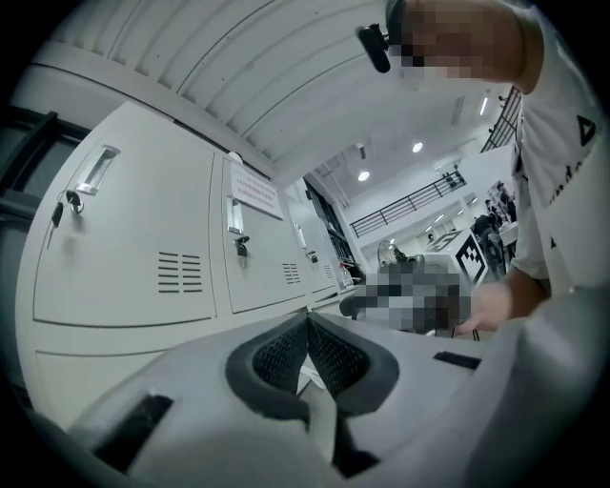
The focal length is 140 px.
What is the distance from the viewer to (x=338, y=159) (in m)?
4.567

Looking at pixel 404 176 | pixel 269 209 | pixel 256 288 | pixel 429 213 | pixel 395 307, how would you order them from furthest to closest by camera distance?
pixel 404 176 > pixel 429 213 > pixel 269 209 > pixel 256 288 > pixel 395 307

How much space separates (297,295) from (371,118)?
1.725m

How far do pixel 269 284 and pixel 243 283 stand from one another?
72mm

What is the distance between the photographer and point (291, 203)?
2.077 feet

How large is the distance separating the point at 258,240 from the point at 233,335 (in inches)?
11.98

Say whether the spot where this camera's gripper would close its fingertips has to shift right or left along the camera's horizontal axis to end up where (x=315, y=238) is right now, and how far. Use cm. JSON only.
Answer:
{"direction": "right", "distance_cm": 4.6}

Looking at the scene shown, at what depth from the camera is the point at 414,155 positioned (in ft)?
16.050

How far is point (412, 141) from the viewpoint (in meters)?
4.240

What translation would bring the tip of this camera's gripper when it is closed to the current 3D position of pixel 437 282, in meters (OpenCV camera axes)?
(0.147, -0.005, 0.020)

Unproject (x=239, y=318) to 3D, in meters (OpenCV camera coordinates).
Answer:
(-0.115, 0.136, 0.223)

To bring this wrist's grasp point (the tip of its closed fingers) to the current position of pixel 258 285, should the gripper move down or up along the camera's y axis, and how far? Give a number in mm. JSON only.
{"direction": "down", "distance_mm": 41}

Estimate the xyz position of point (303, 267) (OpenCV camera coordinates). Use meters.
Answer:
(-0.005, 0.088, 0.488)

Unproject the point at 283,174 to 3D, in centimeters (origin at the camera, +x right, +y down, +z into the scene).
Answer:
(-23.8, -74.3, 150.6)

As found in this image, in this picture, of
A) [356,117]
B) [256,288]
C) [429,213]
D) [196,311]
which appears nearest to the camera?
[196,311]

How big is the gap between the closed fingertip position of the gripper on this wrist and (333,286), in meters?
0.560

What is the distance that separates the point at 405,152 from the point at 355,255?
16.038 ft

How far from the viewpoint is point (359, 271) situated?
2138mm

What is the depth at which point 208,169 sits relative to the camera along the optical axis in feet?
0.970

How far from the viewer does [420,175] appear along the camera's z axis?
5152mm

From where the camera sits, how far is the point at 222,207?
296mm

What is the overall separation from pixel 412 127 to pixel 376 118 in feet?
16.525

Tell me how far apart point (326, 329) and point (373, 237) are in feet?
21.608

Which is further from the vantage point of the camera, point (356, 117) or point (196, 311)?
point (356, 117)

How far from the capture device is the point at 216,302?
0.203 m

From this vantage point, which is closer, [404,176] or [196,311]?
[196,311]

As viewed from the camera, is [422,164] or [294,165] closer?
[294,165]
